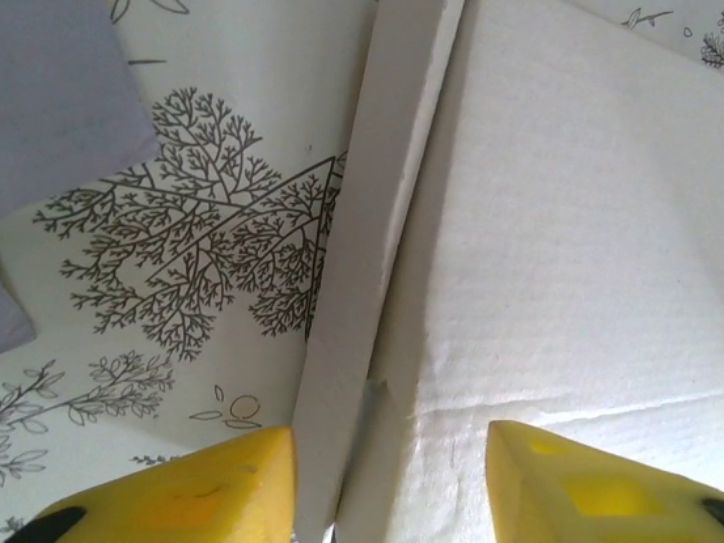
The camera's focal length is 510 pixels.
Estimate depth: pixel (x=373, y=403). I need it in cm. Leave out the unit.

10.7

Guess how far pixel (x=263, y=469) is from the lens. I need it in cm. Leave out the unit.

7.5

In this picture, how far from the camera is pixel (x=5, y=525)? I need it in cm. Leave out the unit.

11.9

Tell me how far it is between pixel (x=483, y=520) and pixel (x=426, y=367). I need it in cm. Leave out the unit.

4.7

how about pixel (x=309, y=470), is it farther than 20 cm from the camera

no

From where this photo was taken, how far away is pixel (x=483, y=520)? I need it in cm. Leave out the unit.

11.8

